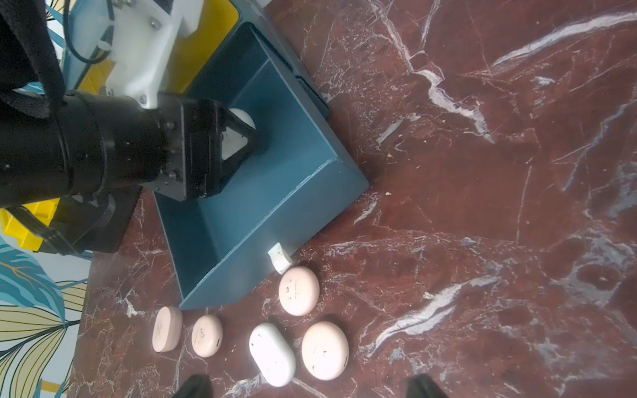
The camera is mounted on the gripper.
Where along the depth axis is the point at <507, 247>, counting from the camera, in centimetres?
roughly 24.5 centimeters
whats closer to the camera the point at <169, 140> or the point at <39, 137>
the point at <39, 137>
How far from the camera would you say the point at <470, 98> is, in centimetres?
roughly 29.9 centimeters
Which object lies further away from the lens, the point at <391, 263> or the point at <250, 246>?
the point at <391, 263>
